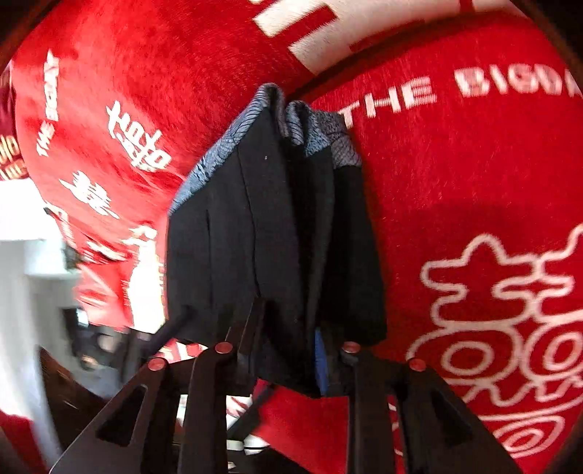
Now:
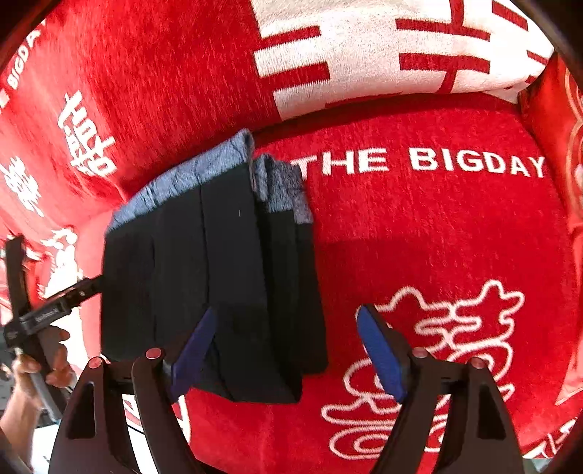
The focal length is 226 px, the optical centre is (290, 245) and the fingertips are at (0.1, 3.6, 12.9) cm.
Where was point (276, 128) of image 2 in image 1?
[315, 85]
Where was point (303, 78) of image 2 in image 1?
[311, 25]
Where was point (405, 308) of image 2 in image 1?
[481, 263]
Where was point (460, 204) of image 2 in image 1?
[525, 128]
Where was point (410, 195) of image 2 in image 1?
[467, 124]
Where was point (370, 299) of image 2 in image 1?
[439, 251]
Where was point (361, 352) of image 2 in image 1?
[430, 319]
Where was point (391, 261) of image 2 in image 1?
[461, 203]
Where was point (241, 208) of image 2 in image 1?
[268, 153]
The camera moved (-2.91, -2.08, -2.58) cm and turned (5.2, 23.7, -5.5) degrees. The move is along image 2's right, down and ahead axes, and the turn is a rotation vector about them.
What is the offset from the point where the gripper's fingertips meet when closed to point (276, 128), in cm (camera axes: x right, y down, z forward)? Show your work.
Match in image 1: (315, 85)
Lens distortion: too large to triangulate
Depth ~ 24.7 cm
Right of the camera ~ -1.7 cm
Down from the camera ~ -14.1 cm
Offset = (right, down, depth) - fingertips = (-1.7, -14.1, 24.7) - (0.1, 3.6, 12.9) = (-1.8, -17.7, 11.8) cm
Would closing now pinch that exact spot? no
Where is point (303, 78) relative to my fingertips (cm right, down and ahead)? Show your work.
Match in image 1: (311, 25)
Lens distortion: too large to triangulate
Depth ~ 16.1 cm
Right of the camera ~ 1.1 cm
Down from the camera ~ -14.9 cm
Offset = (right, down, depth) - fingertips = (1.1, -14.9, 16.1) - (0.1, 3.6, 12.9) = (1.0, -18.5, 3.2) cm
Would closing now pinch that exact spot? no
